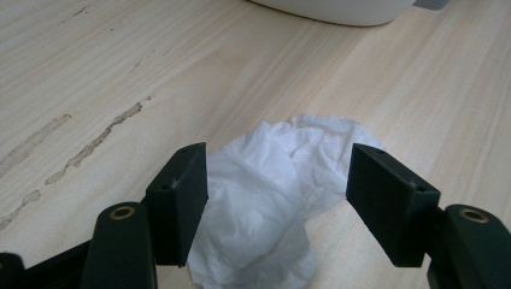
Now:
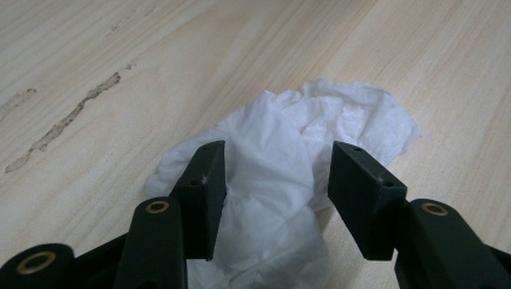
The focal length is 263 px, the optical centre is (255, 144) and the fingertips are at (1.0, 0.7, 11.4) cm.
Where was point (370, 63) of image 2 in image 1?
[347, 100]
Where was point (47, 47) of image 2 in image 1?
[80, 79]
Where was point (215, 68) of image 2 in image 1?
[220, 101]
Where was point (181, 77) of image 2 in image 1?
[192, 108]
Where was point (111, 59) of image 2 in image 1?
[134, 91]
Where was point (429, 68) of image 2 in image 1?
[394, 105]
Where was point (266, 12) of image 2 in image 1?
[263, 56]
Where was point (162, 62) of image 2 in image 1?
[176, 94]
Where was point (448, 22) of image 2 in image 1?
[409, 68]
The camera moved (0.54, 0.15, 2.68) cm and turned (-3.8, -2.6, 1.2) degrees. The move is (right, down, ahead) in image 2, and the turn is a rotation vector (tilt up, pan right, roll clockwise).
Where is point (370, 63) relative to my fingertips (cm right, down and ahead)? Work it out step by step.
Same point in image 1: (347, 100)
Lens distortion: small
Corrected for the turn = (347, 100) rotated by (3.8, 2.6, -1.2) degrees = (361, 79)
Parallax in y = 79 − 63 = 16 px
Pixels from centre = 79 − 144 = -65 px
Depth = (focal length × move down − pixels from centre × move ahead) ÷ parallax = (263 × 0.15 − (-65) × 2.68) ÷ 16 = (39.45 − (-174.2)) ÷ 16 = 213.65 ÷ 16 = 13.4 cm
Right of the camera = (x − centre x) × depth ÷ focal length = (370 − 255) × 13.4 ÷ 263 = 5.9 cm
Down from the camera = (y − centre y) × depth ÷ focal length = (63 − 144) × 13.4 ÷ 263 = -4.1 cm
Offset = (right, down, depth) − fingertips = (5.9, -4.1, 13.4) − (1.0, 0.7, 11.4) = (4.9, -4.8, 2.0) cm
Between the fingers? no
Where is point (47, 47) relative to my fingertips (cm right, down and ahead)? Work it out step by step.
Same point in image 1: (80, 79)
Lens distortion: small
Corrected for the turn = (80, 79) rotated by (3.8, 2.6, -1.2) degrees = (92, 66)
Parallax in x = 92 − 47 = 45 px
Pixels from centre = 92 − 255 = -163 px
Depth = (focal length × move right − pixels from centre × move ahead) ÷ parallax = (263 × 0.54 − (-163) × 2.68) ÷ 45 = (142.02 − (-436.84)) ÷ 45 = 578.86 ÷ 45 = 12.9 cm
Right of the camera = (x − centre x) × depth ÷ focal length = (47 − 255) × 12.9 ÷ 263 = -10.2 cm
Down from the camera = (y − centre y) × depth ÷ focal length = (47 − 144) × 12.9 ÷ 263 = -4.8 cm
Offset = (right, down, depth) − fingertips = (-10.2, -4.8, 12.9) − (1.0, 0.7, 11.4) = (-11.2, -5.5, 1.5) cm
Between the fingers? no
